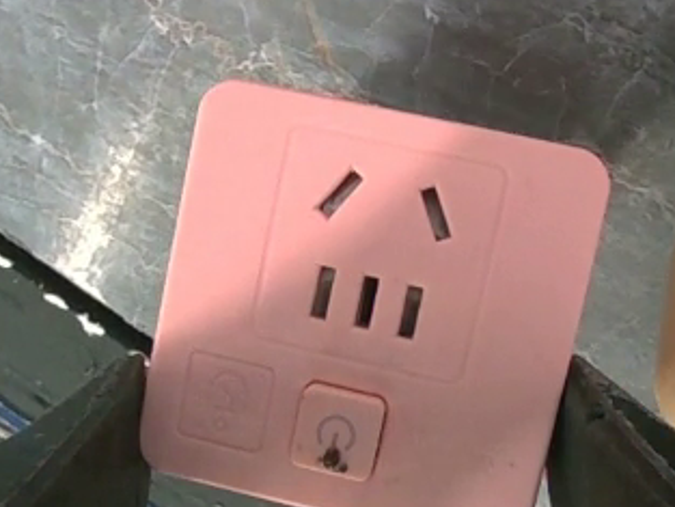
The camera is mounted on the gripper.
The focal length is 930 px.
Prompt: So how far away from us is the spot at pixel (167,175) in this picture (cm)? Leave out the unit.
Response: 23.3

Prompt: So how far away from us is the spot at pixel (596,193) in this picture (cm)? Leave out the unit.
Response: 12.4

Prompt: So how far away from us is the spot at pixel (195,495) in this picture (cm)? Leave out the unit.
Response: 29.5

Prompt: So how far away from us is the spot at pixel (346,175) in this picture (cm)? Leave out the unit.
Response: 12.8

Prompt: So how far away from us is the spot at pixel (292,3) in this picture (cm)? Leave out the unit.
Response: 19.7

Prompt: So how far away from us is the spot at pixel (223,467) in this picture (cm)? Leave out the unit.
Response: 13.4

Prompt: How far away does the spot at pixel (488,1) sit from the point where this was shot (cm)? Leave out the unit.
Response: 18.2

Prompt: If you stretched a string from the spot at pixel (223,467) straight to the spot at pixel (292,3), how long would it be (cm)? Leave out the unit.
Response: 10.5

